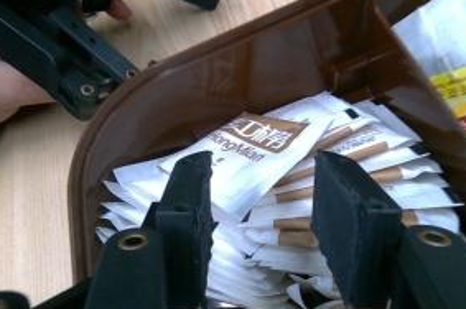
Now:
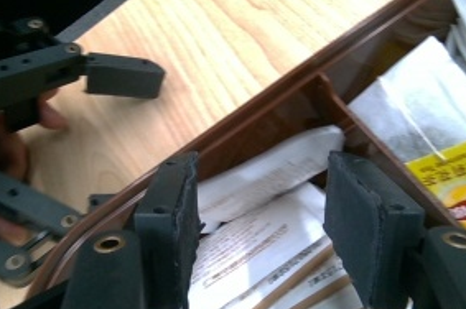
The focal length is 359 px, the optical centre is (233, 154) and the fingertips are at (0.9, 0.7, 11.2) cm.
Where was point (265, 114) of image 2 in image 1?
[311, 15]
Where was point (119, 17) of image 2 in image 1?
out of view
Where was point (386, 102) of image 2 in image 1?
[419, 29]
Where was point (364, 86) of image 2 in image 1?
[404, 14]
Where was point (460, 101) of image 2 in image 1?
out of view
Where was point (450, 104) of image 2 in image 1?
out of view
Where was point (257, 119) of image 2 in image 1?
[303, 18]
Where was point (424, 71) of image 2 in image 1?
[458, 2]
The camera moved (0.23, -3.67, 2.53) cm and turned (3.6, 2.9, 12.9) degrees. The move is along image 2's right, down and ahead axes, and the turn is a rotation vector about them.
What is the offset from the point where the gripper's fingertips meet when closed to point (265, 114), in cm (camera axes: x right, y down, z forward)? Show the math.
Match in image 1: (311, 15)
Lens distortion: small
With the camera's turn undone = (311, 15) rotated by (-3.6, -2.9, -12.9) degrees = (261, 30)
Disparity in y = 30 - 114 = -84 px
Pixels from centre = 30 - 154 = -124 px
Depth = (focal length * move down - pixels from centre * move ahead) / disparity = (359 * (-3.67) - (-124) * 2.53) / (-84) = (-1317.53 - (-313.72)) / (-84) = -1003.81 / (-84) = 12.0 cm
Right of the camera = (x - centre x) * depth / focal length = (265 - 233) * 12.0 / 359 = 1.1 cm
Down from the camera = (y - centre y) * depth / focal length = (114 - 154) * 12.0 / 359 = -1.3 cm
Offset = (right, down, depth) - fingertips = (1.1, -1.3, 12.0) - (0.9, 0.7, 11.2) = (0.2, -2.0, 0.8) cm
Is that point where the fingertips would close? maybe
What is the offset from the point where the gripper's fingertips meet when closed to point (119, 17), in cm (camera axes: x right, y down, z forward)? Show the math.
Match in image 1: out of view, so can't triangulate
Estimated depth ≈ 25.4 cm
Right of the camera = (x - centre x) * depth / focal length = (119 - 233) * 25.4 / 359 = -8.1 cm
Down from the camera = (y - centre y) * depth / focal length = (17 - 154) * 25.4 / 359 = -9.7 cm
Offset = (right, down, depth) - fingertips = (-8.1, -9.7, 25.4) - (0.9, 0.7, 11.2) = (-9.0, -10.4, 14.2) cm
Is that point where the fingertips would close? no
